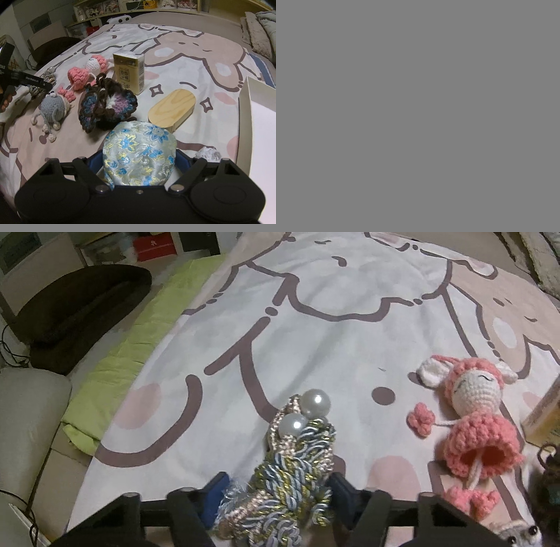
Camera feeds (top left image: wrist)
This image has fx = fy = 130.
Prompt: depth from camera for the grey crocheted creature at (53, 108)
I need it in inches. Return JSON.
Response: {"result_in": 7.1}

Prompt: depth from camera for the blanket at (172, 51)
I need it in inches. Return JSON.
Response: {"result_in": 12.6}

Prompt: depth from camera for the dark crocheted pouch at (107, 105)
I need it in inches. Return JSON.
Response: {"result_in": 6.7}

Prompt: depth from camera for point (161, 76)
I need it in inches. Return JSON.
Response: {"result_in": 10.3}

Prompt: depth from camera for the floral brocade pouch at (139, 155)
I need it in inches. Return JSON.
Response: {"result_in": 4.5}

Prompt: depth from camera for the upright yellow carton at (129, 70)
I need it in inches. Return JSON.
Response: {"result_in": 8.0}

